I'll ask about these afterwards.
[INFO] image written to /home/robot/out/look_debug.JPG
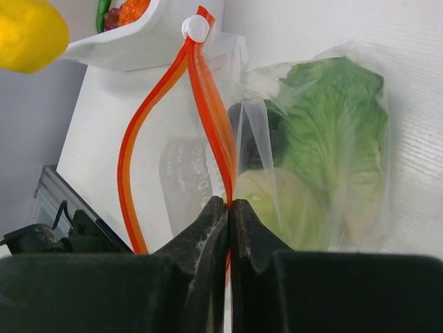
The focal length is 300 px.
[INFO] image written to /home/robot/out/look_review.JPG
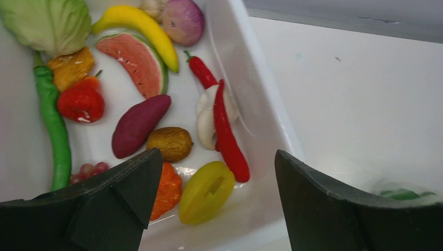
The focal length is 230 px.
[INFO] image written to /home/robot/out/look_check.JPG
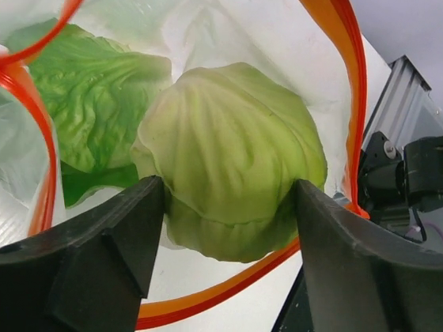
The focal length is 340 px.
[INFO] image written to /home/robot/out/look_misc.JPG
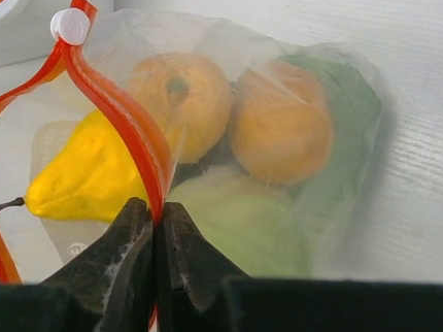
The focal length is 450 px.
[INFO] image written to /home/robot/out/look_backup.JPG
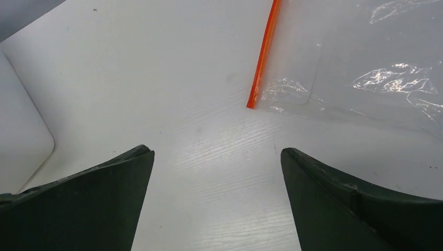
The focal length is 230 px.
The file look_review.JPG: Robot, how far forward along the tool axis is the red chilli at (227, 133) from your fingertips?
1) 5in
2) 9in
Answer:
1) 5in
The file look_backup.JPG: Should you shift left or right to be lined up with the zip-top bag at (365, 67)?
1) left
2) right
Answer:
2) right
